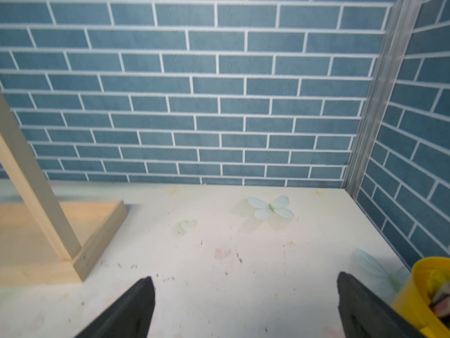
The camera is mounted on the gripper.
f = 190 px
end effector to the stand located at x=22, y=181 axial: 13 cm
the stand located at x=22, y=181 sideways distance from gripper: Left by 25 cm
